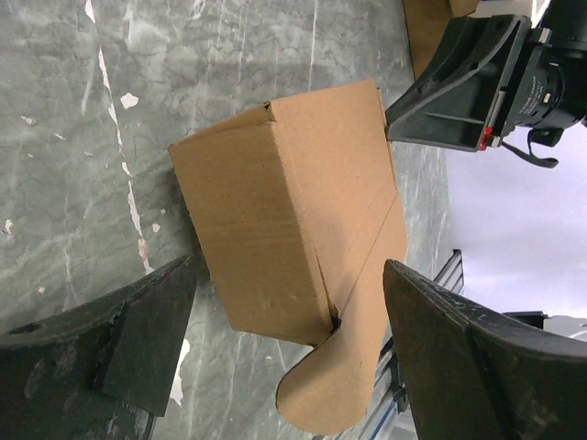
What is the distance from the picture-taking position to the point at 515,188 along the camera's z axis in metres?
0.633

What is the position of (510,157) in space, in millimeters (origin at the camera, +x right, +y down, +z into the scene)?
(383, -115, 626)

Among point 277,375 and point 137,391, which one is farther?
point 277,375

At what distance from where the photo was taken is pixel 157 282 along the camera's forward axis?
0.108 meters

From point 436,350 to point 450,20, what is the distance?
305 millimetres

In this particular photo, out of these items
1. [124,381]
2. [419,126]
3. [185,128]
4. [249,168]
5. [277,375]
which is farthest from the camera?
[419,126]

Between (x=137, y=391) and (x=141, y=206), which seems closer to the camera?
(x=137, y=391)

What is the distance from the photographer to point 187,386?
0.614 feet

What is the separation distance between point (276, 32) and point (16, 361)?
0.834 ft

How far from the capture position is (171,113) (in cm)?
18.3

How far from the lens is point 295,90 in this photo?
271 mm

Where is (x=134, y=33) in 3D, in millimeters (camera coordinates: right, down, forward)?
(-74, -89, 167)

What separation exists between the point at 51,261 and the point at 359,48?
0.333 m

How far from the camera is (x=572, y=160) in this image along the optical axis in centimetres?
57.8

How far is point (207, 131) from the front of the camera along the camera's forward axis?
0.449 feet

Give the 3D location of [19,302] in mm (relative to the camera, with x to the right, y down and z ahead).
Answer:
(-99, 29, 129)

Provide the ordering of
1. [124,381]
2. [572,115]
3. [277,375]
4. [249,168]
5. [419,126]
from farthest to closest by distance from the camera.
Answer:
1. [572,115]
2. [419,126]
3. [277,375]
4. [249,168]
5. [124,381]

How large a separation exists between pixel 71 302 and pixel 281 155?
103 millimetres

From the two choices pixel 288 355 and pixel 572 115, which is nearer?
pixel 288 355

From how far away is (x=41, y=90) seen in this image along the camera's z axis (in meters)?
0.136

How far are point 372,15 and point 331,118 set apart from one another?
283 millimetres

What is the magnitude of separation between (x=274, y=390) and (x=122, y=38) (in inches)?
8.83

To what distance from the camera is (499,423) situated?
2.64 inches
